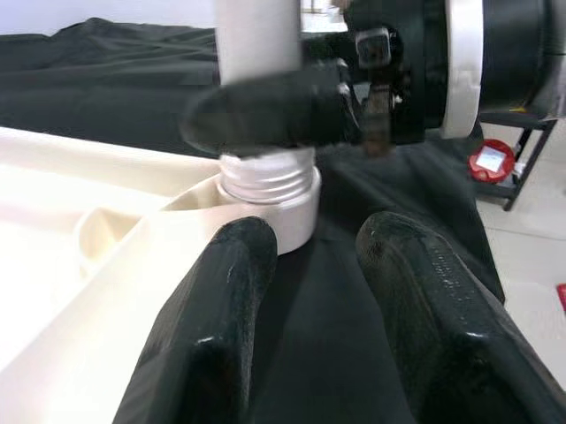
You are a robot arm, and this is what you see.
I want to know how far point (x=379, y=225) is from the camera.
Somewhere near 8.9 centimetres.

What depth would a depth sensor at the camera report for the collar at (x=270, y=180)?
That's 17.2 centimetres.

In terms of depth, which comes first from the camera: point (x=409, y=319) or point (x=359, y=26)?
Closer: point (x=409, y=319)

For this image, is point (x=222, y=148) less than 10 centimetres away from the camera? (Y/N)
N

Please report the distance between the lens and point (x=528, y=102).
Depth: 12.6 centimetres.

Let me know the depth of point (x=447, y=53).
It's 11.6 centimetres away.

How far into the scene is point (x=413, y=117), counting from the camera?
Approximately 12.9 centimetres.

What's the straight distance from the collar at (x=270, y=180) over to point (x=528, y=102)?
roughly 10.7 centimetres

